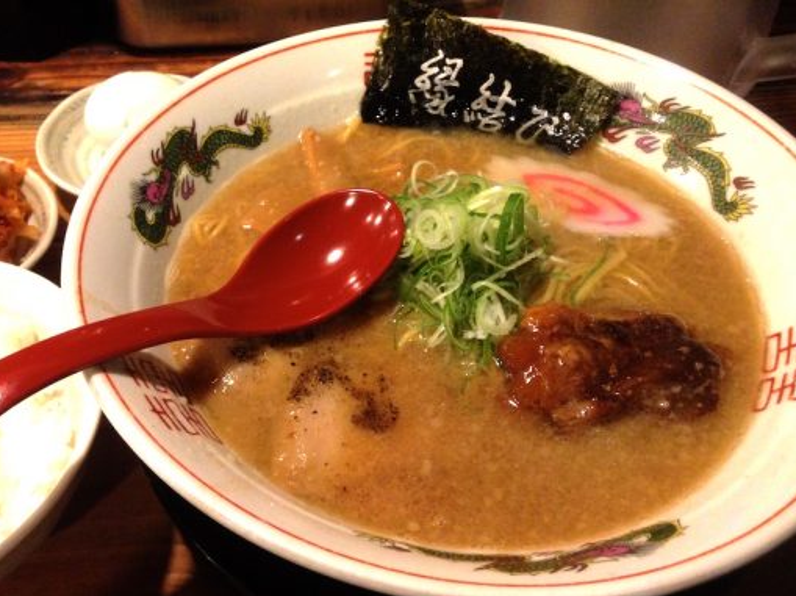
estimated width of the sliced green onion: 1.8 inches.
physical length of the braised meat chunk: 2.6 inches.
